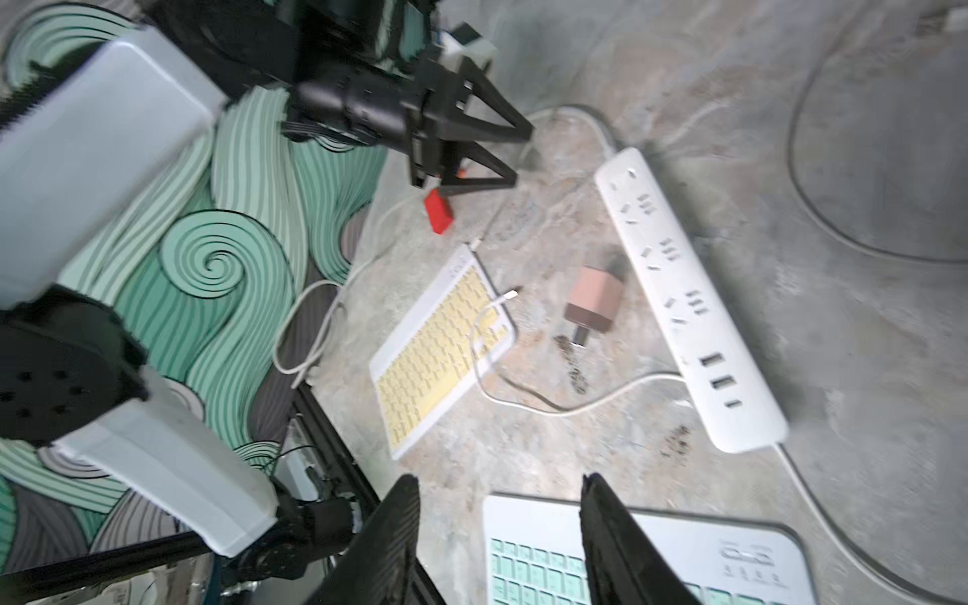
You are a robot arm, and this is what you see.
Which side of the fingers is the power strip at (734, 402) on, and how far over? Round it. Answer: Right 6 in
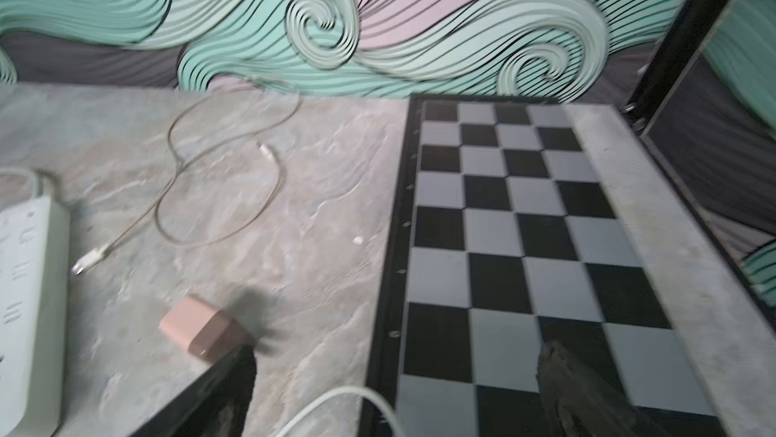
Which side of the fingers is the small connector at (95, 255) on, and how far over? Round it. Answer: Left 10 in
